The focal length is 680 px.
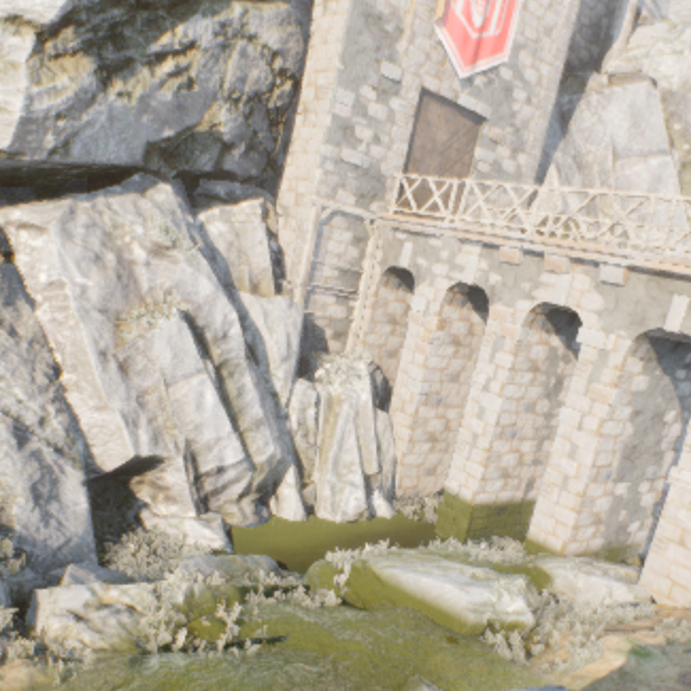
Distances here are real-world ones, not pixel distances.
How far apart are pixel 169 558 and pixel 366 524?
5.82m

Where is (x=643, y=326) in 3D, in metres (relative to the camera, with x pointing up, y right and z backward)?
(0.36, 6.39, -14.18)

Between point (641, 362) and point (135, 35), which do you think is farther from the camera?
point (135, 35)

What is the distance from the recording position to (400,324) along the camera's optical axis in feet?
74.0

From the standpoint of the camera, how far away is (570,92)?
28.7 m

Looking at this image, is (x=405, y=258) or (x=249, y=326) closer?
(x=249, y=326)

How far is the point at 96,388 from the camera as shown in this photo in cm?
1516

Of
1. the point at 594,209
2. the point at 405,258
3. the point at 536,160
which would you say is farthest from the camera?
the point at 594,209

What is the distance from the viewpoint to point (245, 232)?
20.2 m

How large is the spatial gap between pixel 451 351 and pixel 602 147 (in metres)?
13.6

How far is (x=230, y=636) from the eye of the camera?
10794 mm

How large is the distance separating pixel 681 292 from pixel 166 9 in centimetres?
1364

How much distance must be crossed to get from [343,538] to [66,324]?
27.0ft

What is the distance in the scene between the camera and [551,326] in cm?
1750

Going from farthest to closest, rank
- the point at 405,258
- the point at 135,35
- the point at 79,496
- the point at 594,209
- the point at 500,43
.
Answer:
the point at 594,209 → the point at 500,43 → the point at 405,258 → the point at 135,35 → the point at 79,496

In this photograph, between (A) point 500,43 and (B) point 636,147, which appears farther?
(B) point 636,147

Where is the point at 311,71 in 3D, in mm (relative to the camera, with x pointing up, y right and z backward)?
(7861, -873, -21022)

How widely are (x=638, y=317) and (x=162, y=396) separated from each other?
35.3ft

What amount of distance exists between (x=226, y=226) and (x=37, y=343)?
6.60 meters

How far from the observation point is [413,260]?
2034 centimetres

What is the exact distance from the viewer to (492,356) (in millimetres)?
17490

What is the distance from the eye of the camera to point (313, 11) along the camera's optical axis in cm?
2119

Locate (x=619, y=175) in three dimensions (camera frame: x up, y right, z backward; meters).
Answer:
(6.75, 11.19, -27.62)
